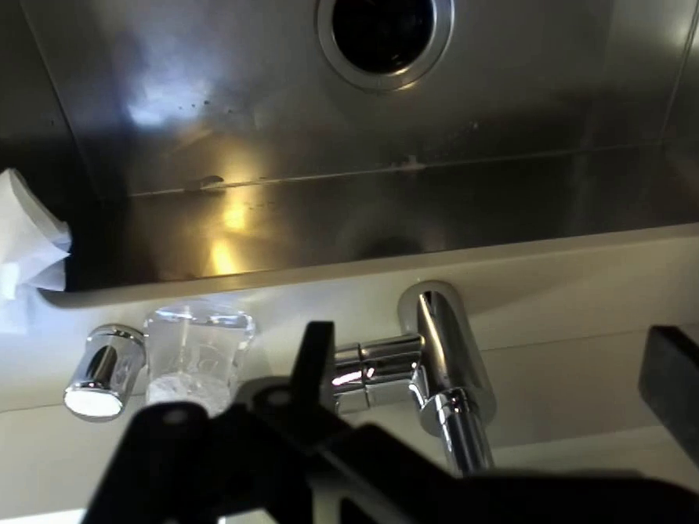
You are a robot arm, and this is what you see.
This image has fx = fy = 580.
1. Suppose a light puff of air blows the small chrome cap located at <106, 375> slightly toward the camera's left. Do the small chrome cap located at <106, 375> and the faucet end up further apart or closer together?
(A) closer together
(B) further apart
B
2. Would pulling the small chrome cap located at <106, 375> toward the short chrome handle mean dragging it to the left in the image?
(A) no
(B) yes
A
